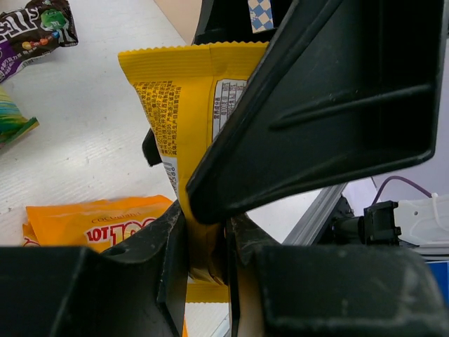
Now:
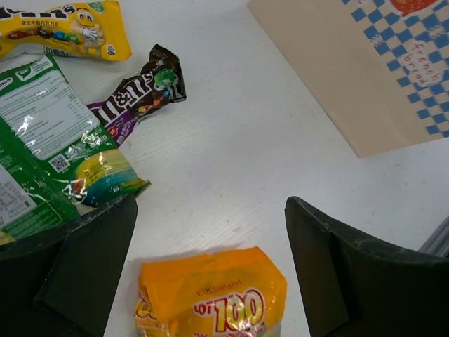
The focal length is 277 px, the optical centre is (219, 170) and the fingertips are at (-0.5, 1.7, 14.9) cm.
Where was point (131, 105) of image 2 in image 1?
[12, 35]
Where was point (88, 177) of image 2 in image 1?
out of view
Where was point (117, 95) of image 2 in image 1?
out of view
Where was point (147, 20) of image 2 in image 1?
out of view
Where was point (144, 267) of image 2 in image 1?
[29, 210]
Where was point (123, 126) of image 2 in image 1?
[4, 61]
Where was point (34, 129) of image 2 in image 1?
out of view
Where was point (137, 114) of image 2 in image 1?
[21, 51]
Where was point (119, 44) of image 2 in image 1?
out of view
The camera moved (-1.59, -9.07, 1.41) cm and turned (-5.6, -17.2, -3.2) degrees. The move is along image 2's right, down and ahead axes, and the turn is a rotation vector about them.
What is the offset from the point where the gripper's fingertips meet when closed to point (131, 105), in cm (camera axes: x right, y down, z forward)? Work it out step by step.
Same point in image 1: (12, 35)
Lens distortion: small
Corrected for the turn = (12, 35) rotated by (5.6, 17.2, 3.2) degrees = (121, 15)
Shift in y = 15 − 105 = -90 px
Pixels from centre = 15 − 170 = -155 px
Depth = (focal length × move down − pixels from centre × move ahead) / shift = (277 × (-9.07) − (-155) × 1.41) / (-90) = (-2512.39 − (-218.55)) / (-90) = -2293.84 / (-90) = 25.5 cm
Right of the camera = (x − centre x) × depth / focal length = (131 − 219) × 25.5 / 277 = -8.1 cm
Down from the camera = (y − centre y) × depth / focal length = (105 − 170) × 25.5 / 277 = -6.0 cm
From the fingertips = (right, down, depth) − fingertips = (-8.1, -6.0, 25.5) − (-0.5, 1.7, 14.9) = (-7.6, -7.7, 10.6) cm
Between the fingers? no
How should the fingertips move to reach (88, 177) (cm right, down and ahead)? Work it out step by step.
Same point in image 1: out of view, so can't triangulate
Depth ≈ 23.6 cm
Right of the camera = (x − centre x) × depth / focal length = (88 − 219) × 23.6 / 277 = -11.2 cm
Down from the camera = (y − centre y) × depth / focal length = (177 − 170) × 23.6 / 277 = 0.6 cm
From the fingertips = (right, down, depth) − fingertips = (-11.2, 0.6, 23.6) − (-0.5, 1.7, 14.9) = (-10.7, -1.1, 8.7) cm
Between the fingers? no
